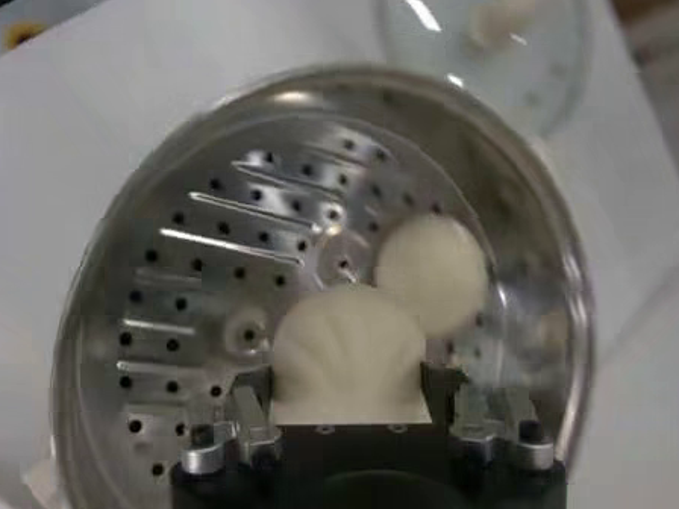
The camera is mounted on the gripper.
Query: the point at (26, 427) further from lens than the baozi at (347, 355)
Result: Yes
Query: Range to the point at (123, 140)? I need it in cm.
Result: 39.9 cm
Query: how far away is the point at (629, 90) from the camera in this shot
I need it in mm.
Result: 651 mm
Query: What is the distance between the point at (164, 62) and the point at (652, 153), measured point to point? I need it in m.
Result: 0.616 m
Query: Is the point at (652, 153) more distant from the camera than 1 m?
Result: No
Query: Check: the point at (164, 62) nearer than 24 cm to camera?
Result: No
